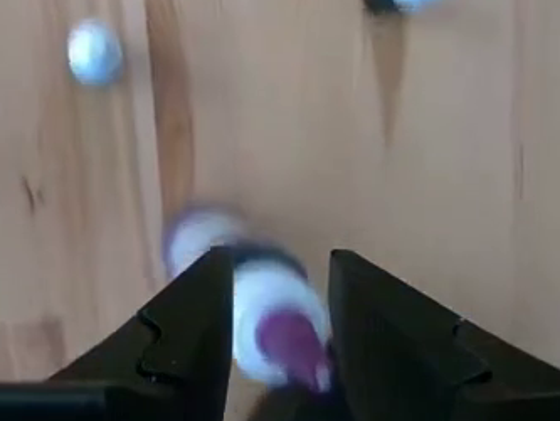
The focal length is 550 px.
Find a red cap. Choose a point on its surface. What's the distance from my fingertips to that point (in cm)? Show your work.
Where the fingertips would meet: pixel (291, 277), depth ≈ 11.0 cm
Red cap: pixel (288, 339), depth ≈ 13.2 cm
Forward = object depth - fingertip depth = 13.2 - 11.0 = 2.2 cm
Right of the fingertips ≈ 0.1 cm
Down from the fingertips ≈ 1.9 cm
Straight-line distance = sqrt(forward^2 + right^2 + down^2) = sqrt(2.2^2 + 0.1^2 + 1.9^2) = 2.9 cm
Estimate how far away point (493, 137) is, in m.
0.267
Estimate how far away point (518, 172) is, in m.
0.274
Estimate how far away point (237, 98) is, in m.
0.228
